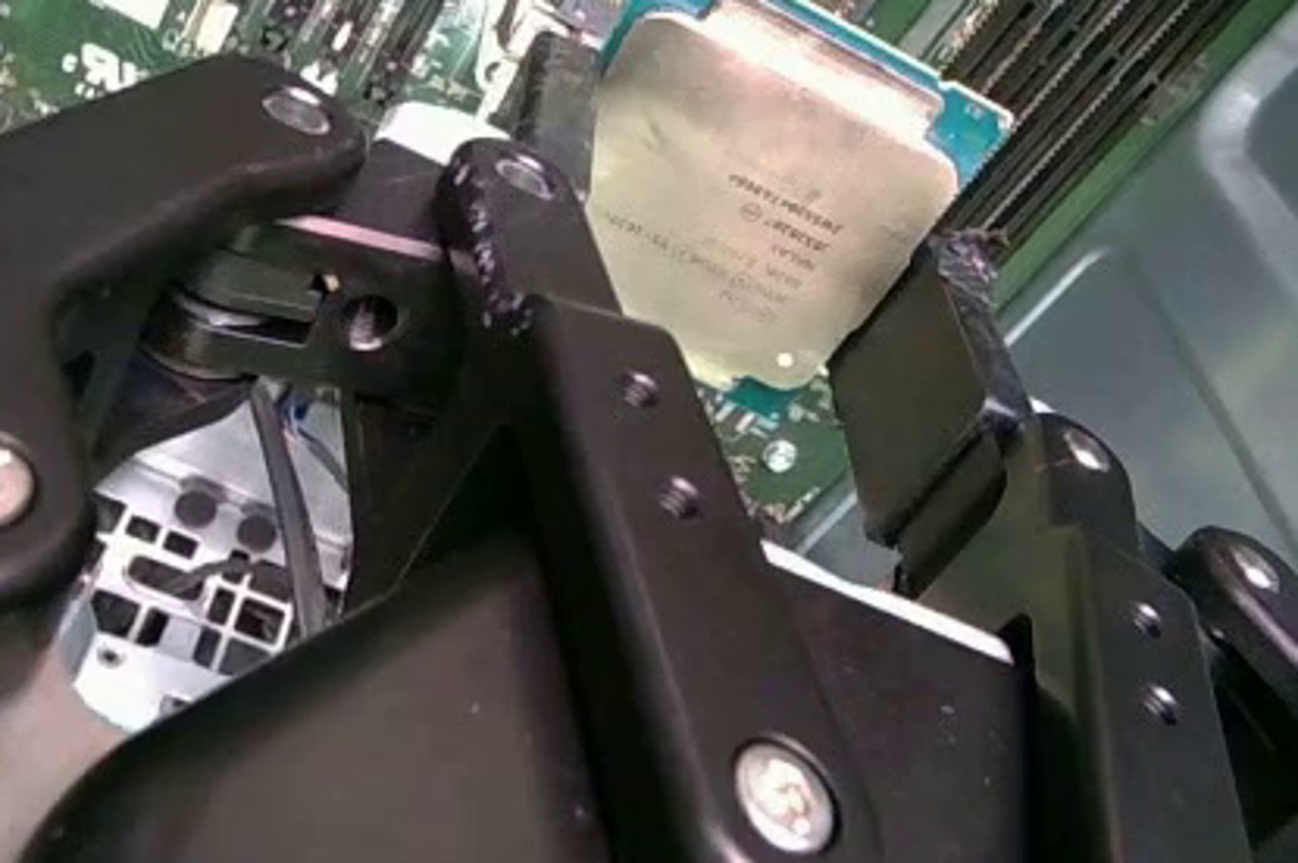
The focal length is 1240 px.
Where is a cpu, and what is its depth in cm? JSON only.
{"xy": [770, 229], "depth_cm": 15.0}
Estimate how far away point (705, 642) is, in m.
0.068
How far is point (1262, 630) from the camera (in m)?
0.107
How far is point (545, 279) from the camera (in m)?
0.098
